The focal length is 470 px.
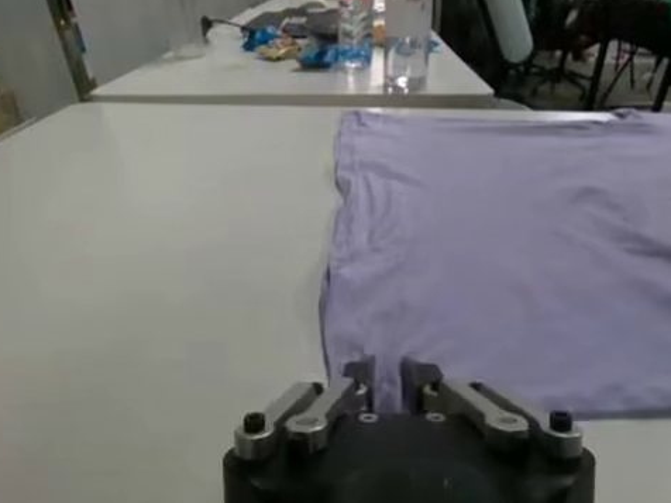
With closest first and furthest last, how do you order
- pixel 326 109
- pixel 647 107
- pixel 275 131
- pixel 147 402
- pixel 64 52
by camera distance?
pixel 147 402 → pixel 275 131 → pixel 326 109 → pixel 64 52 → pixel 647 107

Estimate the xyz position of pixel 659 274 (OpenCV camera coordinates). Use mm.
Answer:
(208, 14, 284)

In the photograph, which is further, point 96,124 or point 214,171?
point 96,124

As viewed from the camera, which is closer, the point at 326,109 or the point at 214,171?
the point at 214,171

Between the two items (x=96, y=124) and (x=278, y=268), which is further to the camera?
(x=96, y=124)

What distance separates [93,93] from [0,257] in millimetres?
447

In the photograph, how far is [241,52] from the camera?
0.951 meters

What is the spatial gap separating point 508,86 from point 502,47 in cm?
169.0

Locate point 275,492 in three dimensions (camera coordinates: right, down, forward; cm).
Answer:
(-1.7, 6.8, 13.1)

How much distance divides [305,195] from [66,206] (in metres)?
0.193

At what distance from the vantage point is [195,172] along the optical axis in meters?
0.440

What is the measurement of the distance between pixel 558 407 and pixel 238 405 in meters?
0.147

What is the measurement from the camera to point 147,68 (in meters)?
0.835

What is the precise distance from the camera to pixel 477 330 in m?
0.251

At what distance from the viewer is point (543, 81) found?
3625mm

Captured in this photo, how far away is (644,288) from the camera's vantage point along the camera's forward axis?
272 millimetres

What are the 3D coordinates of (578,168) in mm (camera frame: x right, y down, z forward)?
(231, -79, 427)

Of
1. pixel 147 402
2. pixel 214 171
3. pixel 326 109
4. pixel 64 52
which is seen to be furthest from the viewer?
pixel 64 52

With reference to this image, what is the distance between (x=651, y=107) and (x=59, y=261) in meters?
3.867

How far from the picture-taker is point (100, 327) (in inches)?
10.40

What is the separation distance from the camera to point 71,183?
0.427 metres

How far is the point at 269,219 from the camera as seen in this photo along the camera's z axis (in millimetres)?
362

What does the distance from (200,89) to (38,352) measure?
21.14 inches
